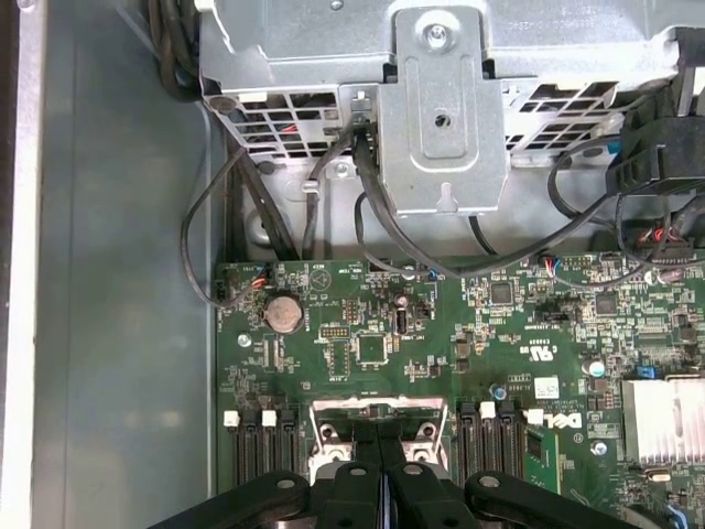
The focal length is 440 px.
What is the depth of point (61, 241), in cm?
12.6
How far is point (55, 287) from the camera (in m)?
0.123
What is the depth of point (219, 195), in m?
0.261
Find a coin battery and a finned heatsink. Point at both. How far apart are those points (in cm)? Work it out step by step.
Coin battery: pixel (284, 313), depth ≈ 24.3 cm
Finned heatsink: pixel (663, 416), depth ≈ 22.8 cm
Offset in the image plane ≈ 20.9 cm
Depth offset = 24.3 - 22.8 = 1.5 cm
Distance = √(offset in the image plane² + depth offset²) = √(20.9² + 1.5²) = 21.0 cm
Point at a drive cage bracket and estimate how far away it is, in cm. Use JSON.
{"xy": [441, 110], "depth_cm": 17.1}
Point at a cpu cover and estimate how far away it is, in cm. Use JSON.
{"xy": [380, 403], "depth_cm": 24.3}
